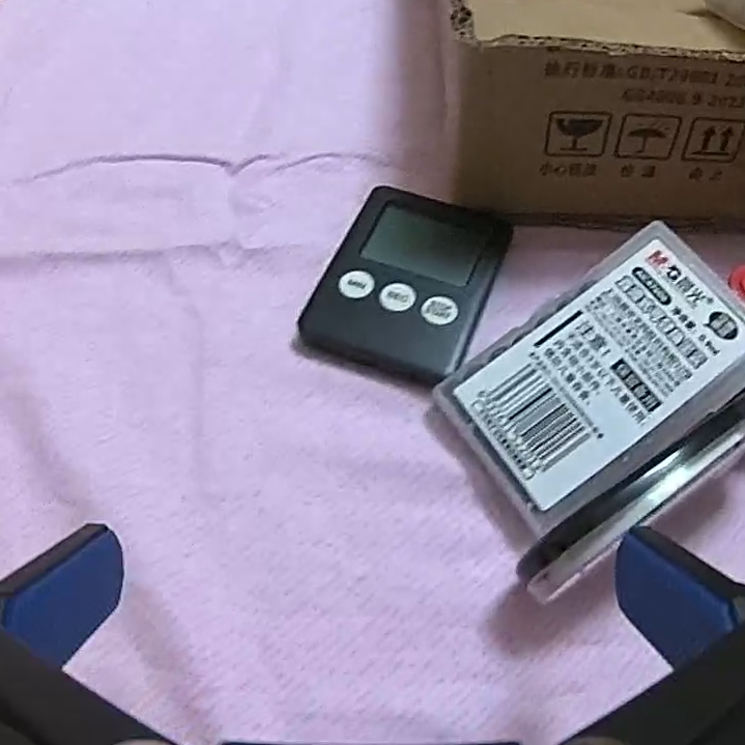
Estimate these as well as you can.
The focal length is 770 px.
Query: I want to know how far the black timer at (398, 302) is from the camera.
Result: around 0.243m
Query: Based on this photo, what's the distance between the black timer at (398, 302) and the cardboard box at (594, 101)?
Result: around 0.089m
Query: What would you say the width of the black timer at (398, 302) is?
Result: around 0.051m
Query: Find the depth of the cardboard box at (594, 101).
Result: around 0.225m
